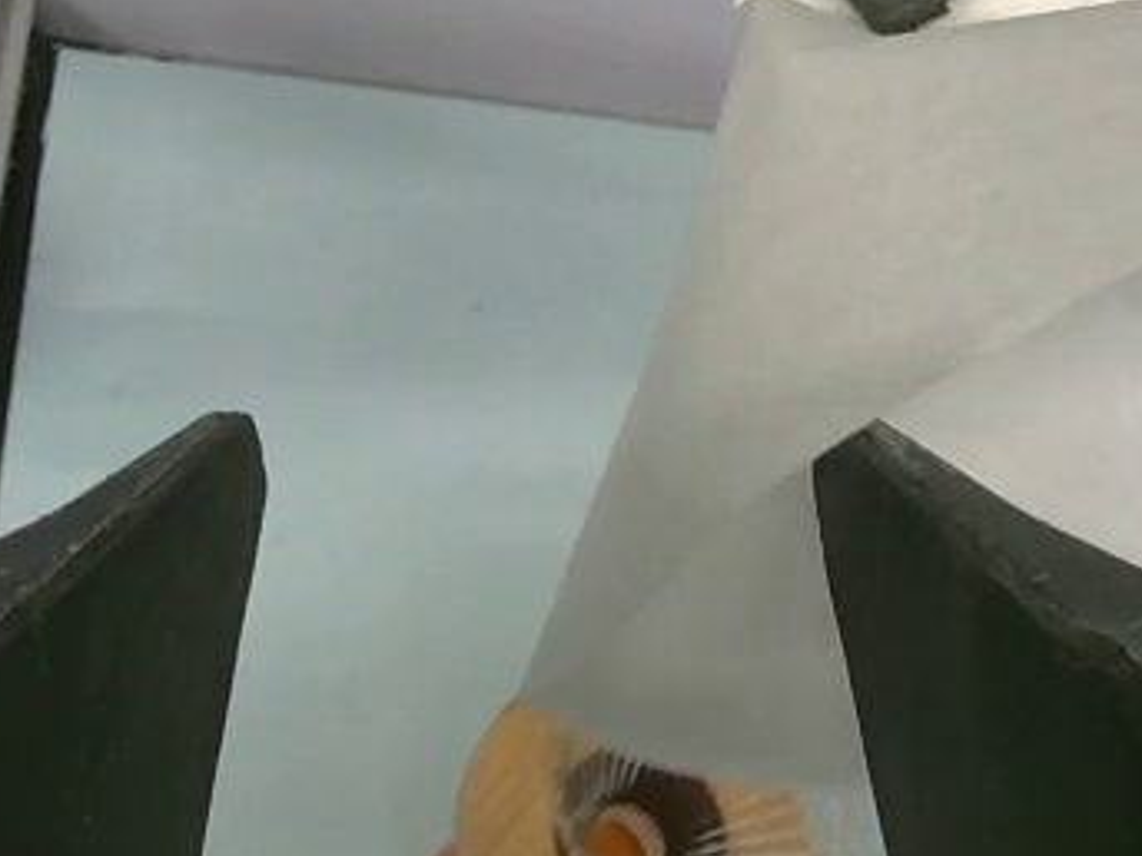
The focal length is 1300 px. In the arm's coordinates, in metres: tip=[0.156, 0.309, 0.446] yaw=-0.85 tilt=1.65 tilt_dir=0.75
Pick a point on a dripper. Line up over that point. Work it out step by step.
Dripper: pixel (635, 851)
Going straight down, the gripper lands: below the picture
Gap right in the picture ≈ 0.130 m
Gap up in the picture ≈ 0.076 m
Picture right, in the arm's axes = (cos(yaw), sin(yaw)) = (cos(-0.85), sin(-0.85)) = (0.660, -0.751)
Picture up, in the arm's axes = (-sin(yaw), cos(yaw)) = (0.751, 0.660)
Move = gap right × picture right + gap up × picture up = 0.130 × (0.660, -0.751) + 0.076 × (0.751, 0.660) = (0.143, -0.047) m
Target = tip + move = (0.156, 0.309) + (0.143, -0.047) = (0.299, 0.262) m
Distance to move = √(0.143² + (-0.047)²) = 0.151 m
Lined up to begin with (within 0.02 m)? 0.151 ≥ 0.02, so no
